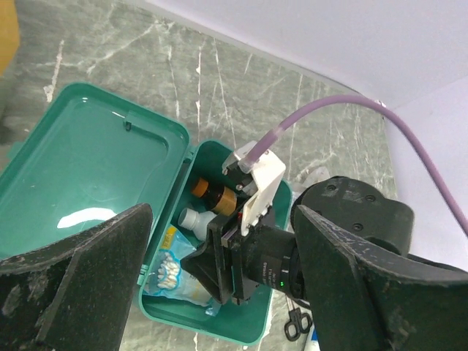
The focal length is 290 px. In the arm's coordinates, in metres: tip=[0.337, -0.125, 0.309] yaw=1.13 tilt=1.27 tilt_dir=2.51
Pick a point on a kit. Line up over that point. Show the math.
Kit: at (95, 161)
Where the gripper would land: (121, 254)
Offset right in the picture ≈ -0.057 m
Offset up in the picture ≈ 0.096 m
Picture right, in the arm's axes = (cos(yaw), sin(yaw)) = (cos(1.13), sin(1.13)) = (0.427, 0.904)
Picture up, in the arm's axes = (-sin(yaw), cos(yaw)) = (-0.904, 0.427)
Move = offset right · picture right + offset up · picture up = -0.057 · (0.427, 0.904) + 0.096 · (-0.904, 0.427) = (-0.111, -0.011) m
Target = tip + move = (0.337, -0.125) + (-0.111, -0.011) = (0.226, -0.136) m
Distance to move = √((-0.111)² + (-0.011)²) = 0.112 m
Lined up before the move (within 0.02 m)? 0.112 ≥ 0.02, so no
